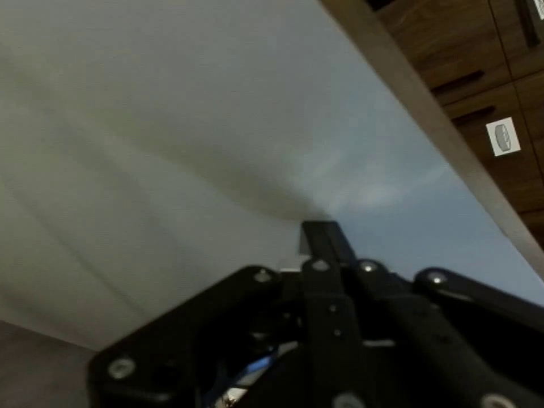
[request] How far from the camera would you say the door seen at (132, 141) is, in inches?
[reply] Approx. 5.8 inches.
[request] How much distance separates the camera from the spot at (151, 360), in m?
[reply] Approx. 0.086 metres.
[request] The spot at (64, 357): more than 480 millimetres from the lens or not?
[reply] Yes.
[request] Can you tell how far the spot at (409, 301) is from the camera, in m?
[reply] Approx. 0.105 metres.
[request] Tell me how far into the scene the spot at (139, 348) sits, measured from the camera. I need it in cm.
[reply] Approx. 8.9 centimetres.
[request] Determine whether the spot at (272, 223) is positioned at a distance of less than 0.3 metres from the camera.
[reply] Yes.
